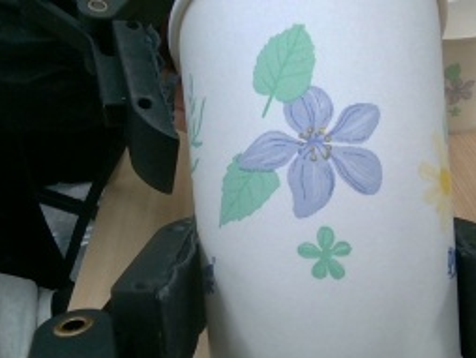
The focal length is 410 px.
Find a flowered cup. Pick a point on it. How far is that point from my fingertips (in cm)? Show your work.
Where the fingertips would meet: pixel (320, 248), depth ≈ 11.2 cm
Flowered cup: pixel (312, 75), depth ≈ 7.0 cm
Ahead = object depth − fingertip depth = 7.0 − 11.2 = -4.2 cm
Right of the fingertips ≈ -0.5 cm
Down from the fingertips ≈ -3.2 cm
Straight-line distance = √(ahead² + right² + down²) = √((-4.2)² + (-0.5)² + (-3.2)²) = 5.3 cm
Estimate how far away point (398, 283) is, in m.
0.071
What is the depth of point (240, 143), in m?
0.074
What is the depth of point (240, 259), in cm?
7.5
